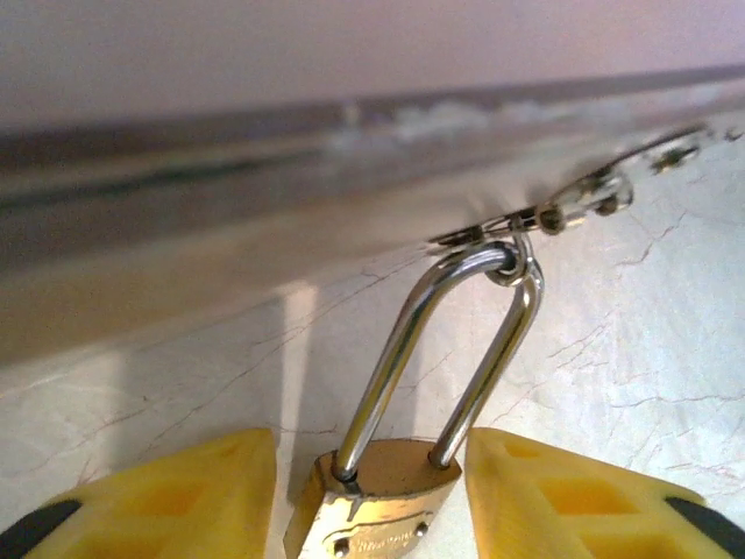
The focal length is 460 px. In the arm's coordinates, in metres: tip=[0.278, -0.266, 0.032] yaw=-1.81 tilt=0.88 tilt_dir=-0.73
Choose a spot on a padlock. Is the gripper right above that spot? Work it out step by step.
Padlock: pixel (374, 495)
Spot straight below the gripper: (369, 454)
Gap right in the image ≈ -0.001 m
Gap up in the image ≈ -0.007 m
Image right, in the arm's axes = (cos(yaw), sin(yaw)) = (cos(-1.81), sin(-1.81)) = (-0.237, -0.972)
Image up, in the arm's axes = (-sin(yaw), cos(yaw)) = (0.972, -0.237)
Move = gap right × image right + gap up × image up = -0.001 × (-0.237, -0.972) + (-0.007) × (0.972, -0.237) = (-0.007, 0.003) m
Goal = tip + move = (0.278, -0.266) + (-0.007, 0.003) = (0.271, -0.263) m
Distance to move = √((-0.007)² + 0.003²) = 0.008 m
Lined up (within 0.02 m)? 0.008 < 0.02, so yes
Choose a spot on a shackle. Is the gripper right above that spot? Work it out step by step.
Shackle: pixel (490, 259)
Spot straight below the gripper: (369, 454)
Gap right in the image ≈ 0.004 m
Gap up in the image ≈ 0.032 m
Image right, in the arm's axes = (cos(yaw), sin(yaw)) = (cos(-1.81), sin(-1.81)) = (-0.237, -0.972)
Image up, in the arm's axes = (-sin(yaw), cos(yaw)) = (0.972, -0.237)
Move = gap right × image right + gap up × image up = 0.004 × (-0.237, -0.972) + 0.032 × (0.972, -0.237) = (0.030, -0.011) m
Goal = tip + move = (0.278, -0.266) + (0.030, -0.011) = (0.308, -0.277) m
Distance to move = √(0.030² + (-0.011)²) = 0.032 m
Lined up (within 0.02 m)? 0.032 ≥ 0.02, so no
